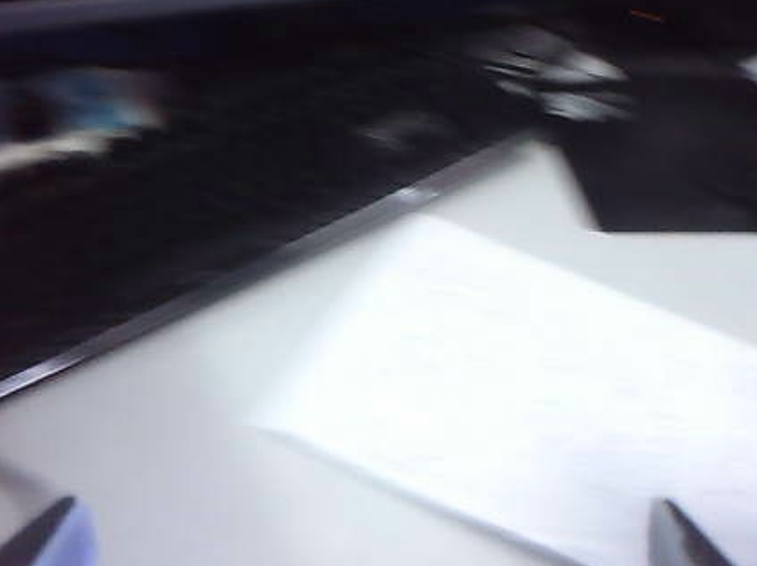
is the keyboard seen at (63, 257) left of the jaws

Yes

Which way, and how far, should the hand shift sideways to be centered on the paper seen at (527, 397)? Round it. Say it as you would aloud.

Five centimetres right

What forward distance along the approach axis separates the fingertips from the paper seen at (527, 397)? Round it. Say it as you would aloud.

Twenty-eight centimetres

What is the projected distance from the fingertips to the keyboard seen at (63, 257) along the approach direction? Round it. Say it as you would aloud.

Thirty centimetres

